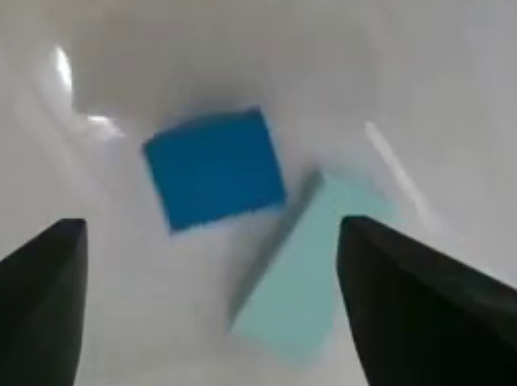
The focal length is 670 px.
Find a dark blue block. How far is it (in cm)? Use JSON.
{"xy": [213, 170], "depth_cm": 20.7}
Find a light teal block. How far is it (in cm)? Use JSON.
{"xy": [305, 286], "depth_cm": 22.1}
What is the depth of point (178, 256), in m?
0.238
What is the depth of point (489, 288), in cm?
8.1
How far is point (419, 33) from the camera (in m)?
0.216
